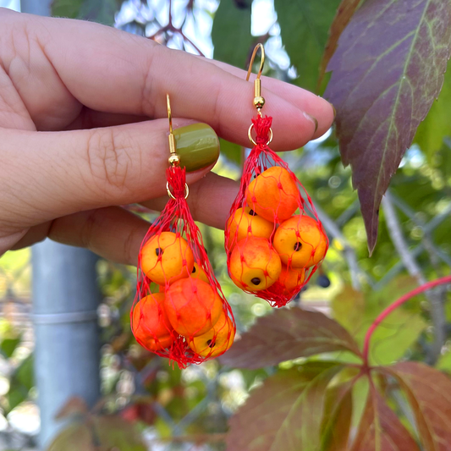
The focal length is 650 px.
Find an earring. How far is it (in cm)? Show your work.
Pixel: (178, 283)
Edges: (168, 97), (186, 364)
Size in pixels = √((186 - 168)² + (364 - 97)²) = 268 px
Physical size ≈ 7.1 cm
Distance from the camera = focal length · physical size / size in pixels = 650 · 7.1 / 268 = 17.2 cm
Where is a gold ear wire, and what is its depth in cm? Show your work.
Pixel: (173, 150)
Edges: (167, 94), (175, 199)
Size in pixels = √((175 - 167)² + (199 - 94)²) = 105 px
Physical size ≈ 2.9 cm
Distance from the camera = focal length · physical size / size in pixels = 650 · 2.9 / 105 = 18.0 cm
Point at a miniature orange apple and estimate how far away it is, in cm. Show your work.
Pixel: (192, 306)
Edges: (178, 280), (205, 332)
Size in pixels = √((205 - 178)² + (332 - 280)²) = 59 px
Physical size ≈ 1.5 cm
Distance from the camera = focal length · physical size / size in pixels = 650 · 1.5 / 59 = 16.5 cm
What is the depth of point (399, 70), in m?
0.158
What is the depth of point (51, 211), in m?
0.194
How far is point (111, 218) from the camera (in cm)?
24.5
